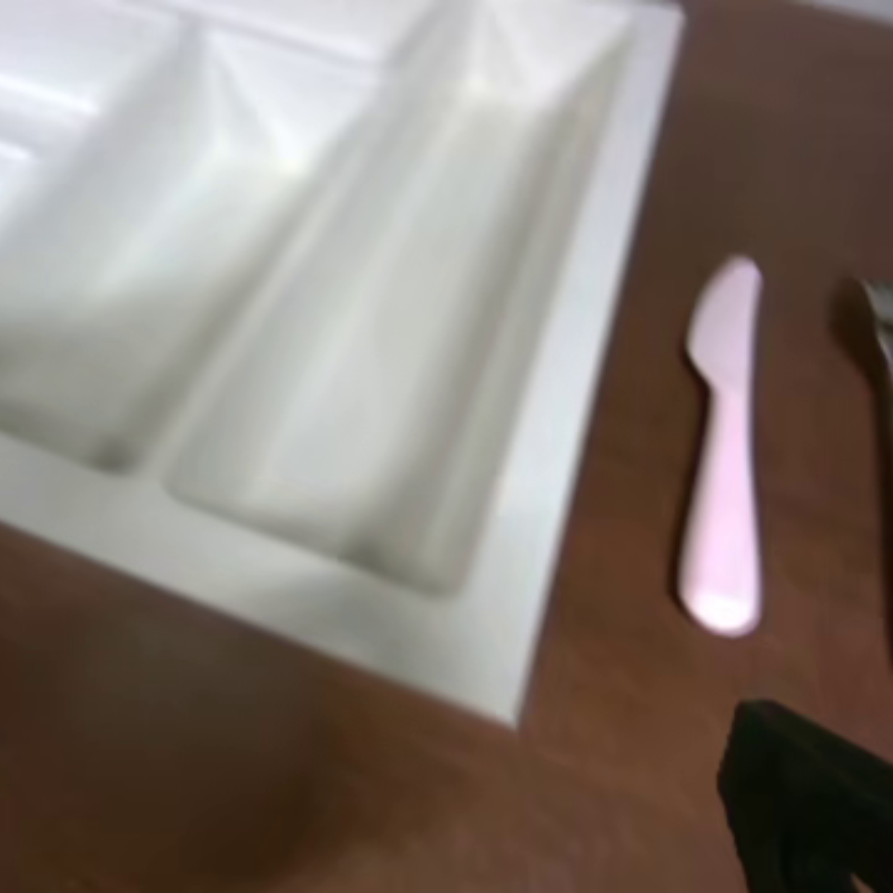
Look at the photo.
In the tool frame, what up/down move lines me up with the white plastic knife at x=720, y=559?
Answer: The up/down move of the end effector in its own frame that lines it up with the white plastic knife at x=720, y=559 is 0.058 m down.
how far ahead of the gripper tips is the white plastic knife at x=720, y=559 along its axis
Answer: The forward distance from the fingertips along the tool axis to the white plastic knife is 0.130 m.
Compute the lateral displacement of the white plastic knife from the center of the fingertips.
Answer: The sideways correction needed to align the end effector with the white plastic knife is 0.114 m to the right.
